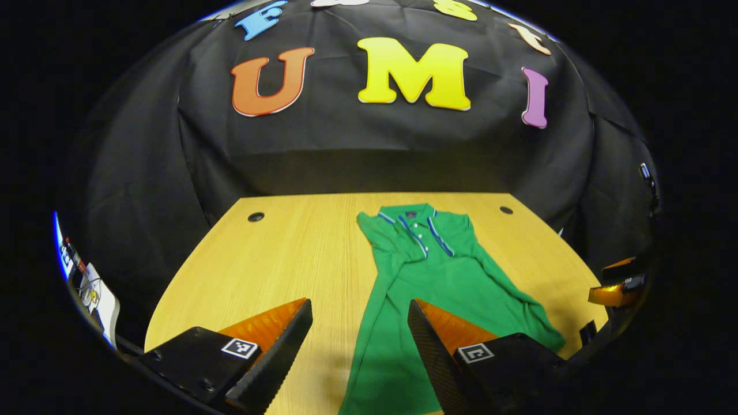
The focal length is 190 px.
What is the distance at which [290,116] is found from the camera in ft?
1.39

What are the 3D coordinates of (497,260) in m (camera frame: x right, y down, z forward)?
(0.258, 0.116, 0.285)

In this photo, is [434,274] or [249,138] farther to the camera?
[249,138]

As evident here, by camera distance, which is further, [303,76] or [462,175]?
[462,175]

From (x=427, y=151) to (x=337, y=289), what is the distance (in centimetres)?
47.8

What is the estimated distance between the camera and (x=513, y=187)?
611 millimetres

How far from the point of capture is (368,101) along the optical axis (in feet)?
1.36

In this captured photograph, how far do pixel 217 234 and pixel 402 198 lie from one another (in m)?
0.54

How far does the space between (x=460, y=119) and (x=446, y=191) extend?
0.927 ft

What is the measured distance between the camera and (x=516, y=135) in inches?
18.60

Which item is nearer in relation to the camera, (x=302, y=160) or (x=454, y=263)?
(x=454, y=263)

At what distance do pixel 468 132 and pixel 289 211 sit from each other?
1.979ft

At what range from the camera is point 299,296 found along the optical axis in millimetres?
245

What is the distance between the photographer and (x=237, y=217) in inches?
17.42

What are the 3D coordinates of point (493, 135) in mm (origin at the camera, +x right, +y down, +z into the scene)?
(436, -290, 479)

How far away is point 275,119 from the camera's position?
0.42 meters

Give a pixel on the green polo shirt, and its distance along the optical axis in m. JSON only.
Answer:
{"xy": [444, 276], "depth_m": 0.266}

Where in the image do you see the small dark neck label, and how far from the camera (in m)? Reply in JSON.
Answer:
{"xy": [410, 214], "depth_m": 0.434}

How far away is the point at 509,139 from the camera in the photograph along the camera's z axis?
1.597 ft
